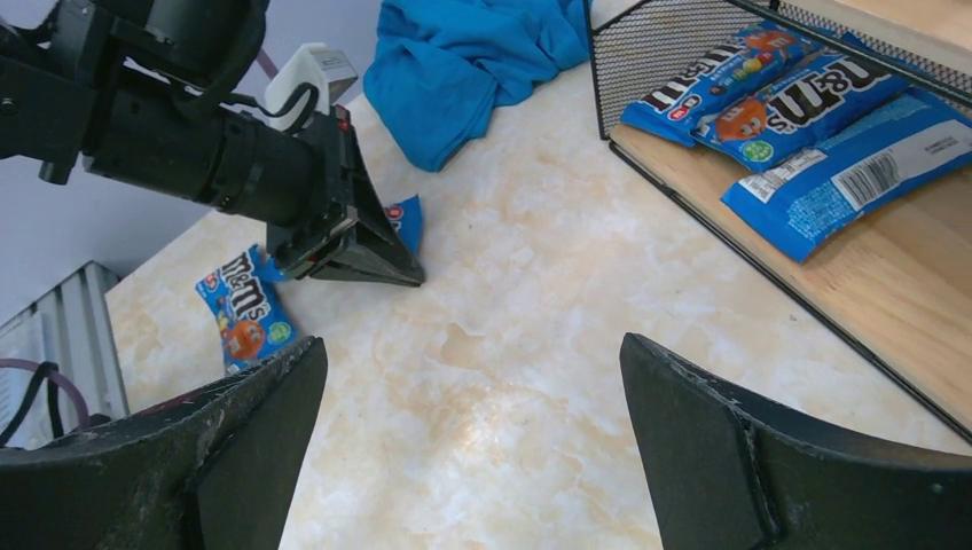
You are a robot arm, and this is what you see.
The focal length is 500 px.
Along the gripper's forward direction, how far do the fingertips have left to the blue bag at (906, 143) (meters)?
0.147 m
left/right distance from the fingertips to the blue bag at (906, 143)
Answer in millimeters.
233 mm to the right
